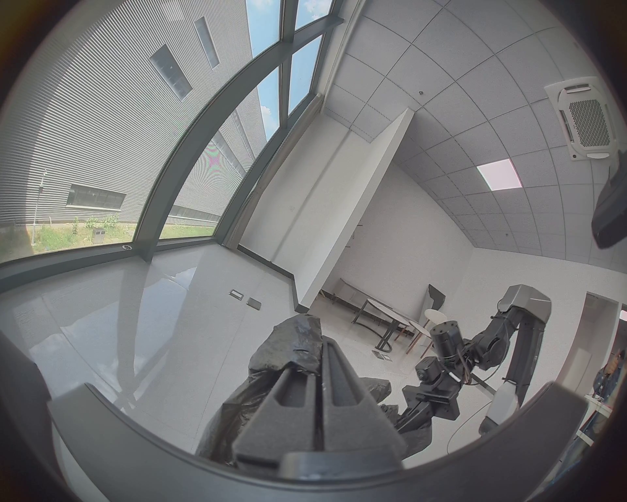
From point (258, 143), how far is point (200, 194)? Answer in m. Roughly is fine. 1.12 meters
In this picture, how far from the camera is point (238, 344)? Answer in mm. 811 millimeters
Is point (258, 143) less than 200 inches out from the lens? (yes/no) Yes
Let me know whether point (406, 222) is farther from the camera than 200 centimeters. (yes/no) Yes
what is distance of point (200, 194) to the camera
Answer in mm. 1420 millimeters
